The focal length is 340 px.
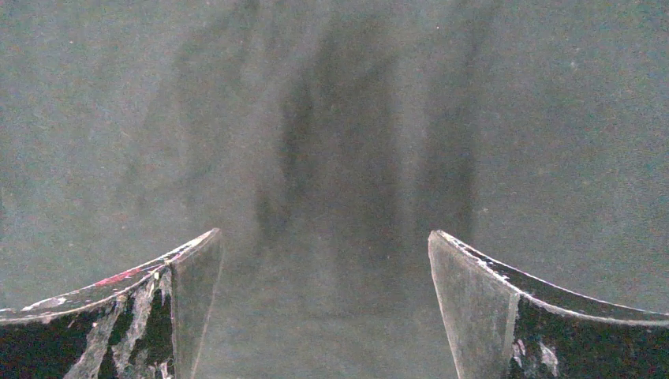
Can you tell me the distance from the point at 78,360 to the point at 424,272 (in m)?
0.15

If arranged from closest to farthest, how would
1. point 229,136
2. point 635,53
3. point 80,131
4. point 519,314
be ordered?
1. point 519,314
2. point 635,53
3. point 229,136
4. point 80,131

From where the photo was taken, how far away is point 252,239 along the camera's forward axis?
198 millimetres

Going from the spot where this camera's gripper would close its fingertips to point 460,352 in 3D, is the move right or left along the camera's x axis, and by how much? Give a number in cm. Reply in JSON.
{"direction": "right", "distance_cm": 4.6}

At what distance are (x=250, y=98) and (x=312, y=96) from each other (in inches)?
1.44

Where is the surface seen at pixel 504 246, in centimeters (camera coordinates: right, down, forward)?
(8.3, 2.7, 16.6)

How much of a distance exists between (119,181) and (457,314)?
21.2 centimetres

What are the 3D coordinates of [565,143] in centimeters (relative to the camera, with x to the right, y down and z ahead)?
(10.7, -2.2, 15.7)

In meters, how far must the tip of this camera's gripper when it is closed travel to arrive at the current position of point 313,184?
0.05

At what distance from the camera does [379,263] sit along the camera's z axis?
0.595 feet

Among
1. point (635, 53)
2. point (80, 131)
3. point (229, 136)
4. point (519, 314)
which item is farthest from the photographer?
point (80, 131)

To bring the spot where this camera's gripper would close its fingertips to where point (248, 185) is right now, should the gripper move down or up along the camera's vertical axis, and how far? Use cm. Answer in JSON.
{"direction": "up", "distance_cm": 2.4}

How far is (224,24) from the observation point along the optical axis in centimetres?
19.2

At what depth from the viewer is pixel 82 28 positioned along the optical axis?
21.5cm

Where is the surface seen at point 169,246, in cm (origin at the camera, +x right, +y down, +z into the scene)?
(-10.3, 3.4, 21.2)

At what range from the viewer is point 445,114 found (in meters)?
0.17

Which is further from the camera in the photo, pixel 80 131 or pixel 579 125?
pixel 80 131

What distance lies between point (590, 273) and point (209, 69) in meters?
0.23

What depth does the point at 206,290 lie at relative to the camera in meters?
0.13

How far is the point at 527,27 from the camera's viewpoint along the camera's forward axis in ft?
0.51

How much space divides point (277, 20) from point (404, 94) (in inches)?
3.17

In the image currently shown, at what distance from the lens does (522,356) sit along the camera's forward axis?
0.251 ft

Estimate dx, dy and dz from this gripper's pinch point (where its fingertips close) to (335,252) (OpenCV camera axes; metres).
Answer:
(0.004, 0.013, 0.038)

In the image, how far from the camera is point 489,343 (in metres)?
0.09

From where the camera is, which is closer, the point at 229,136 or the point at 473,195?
the point at 473,195

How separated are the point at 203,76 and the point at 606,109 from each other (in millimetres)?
206

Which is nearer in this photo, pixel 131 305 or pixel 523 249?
pixel 131 305
